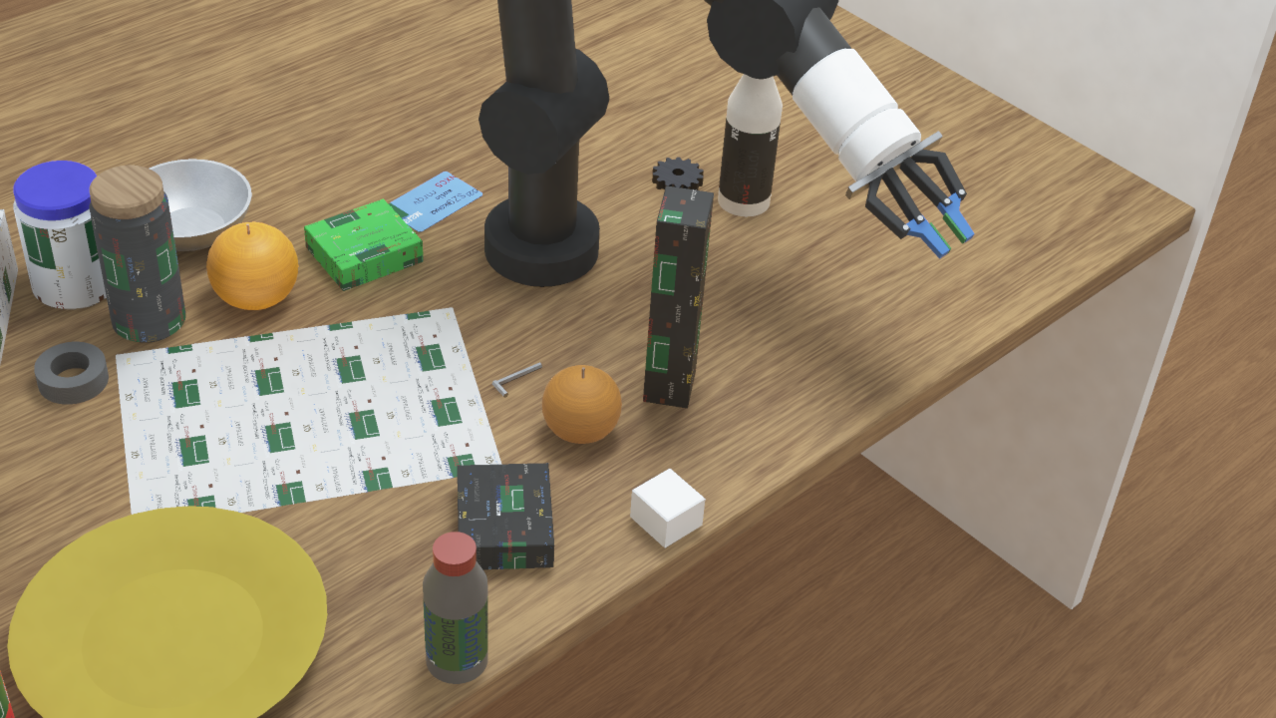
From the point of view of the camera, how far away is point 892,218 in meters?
1.430

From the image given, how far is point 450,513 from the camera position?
1419 mm

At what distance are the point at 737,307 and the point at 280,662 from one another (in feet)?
1.833

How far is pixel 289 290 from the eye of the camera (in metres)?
1.575

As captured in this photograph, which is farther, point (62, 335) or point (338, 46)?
point (338, 46)

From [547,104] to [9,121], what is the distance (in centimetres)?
62.1

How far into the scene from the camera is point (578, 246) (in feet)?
5.331

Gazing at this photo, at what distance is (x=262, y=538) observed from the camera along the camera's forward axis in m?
1.364

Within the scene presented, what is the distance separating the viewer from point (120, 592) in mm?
1336

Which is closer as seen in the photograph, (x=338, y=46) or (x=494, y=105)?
(x=494, y=105)

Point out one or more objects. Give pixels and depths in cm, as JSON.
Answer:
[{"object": "jar", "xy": [59, 234], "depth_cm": 151.3}, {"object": "card", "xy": [434, 200], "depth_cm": 172.0}]

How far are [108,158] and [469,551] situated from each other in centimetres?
73.7

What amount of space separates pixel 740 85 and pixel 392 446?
48.1cm

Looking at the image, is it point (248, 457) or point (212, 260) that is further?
point (212, 260)

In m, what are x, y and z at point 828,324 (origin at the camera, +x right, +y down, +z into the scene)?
(0.175, -0.031, 1.616)

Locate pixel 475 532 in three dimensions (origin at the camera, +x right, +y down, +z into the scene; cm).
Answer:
(-12.6, 13.4, 136.9)

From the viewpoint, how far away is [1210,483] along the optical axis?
2363mm

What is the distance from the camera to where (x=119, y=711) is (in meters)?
1.252
